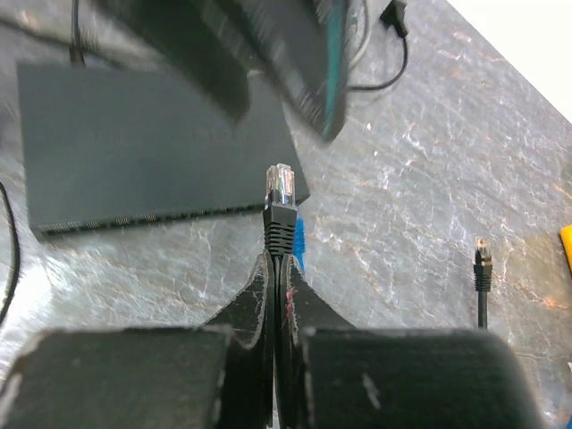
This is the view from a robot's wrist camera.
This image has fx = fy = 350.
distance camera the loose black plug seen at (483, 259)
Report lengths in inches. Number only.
11.2
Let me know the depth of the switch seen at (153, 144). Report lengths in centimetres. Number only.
20.4
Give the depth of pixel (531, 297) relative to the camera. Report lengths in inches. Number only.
13.0
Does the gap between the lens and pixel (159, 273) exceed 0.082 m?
Yes
